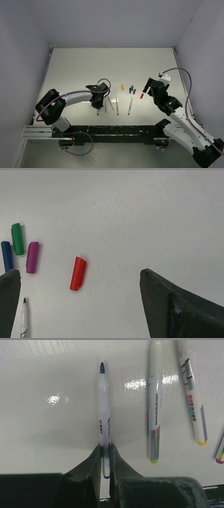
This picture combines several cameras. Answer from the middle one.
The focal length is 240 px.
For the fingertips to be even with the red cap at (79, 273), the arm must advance 8.1 cm.
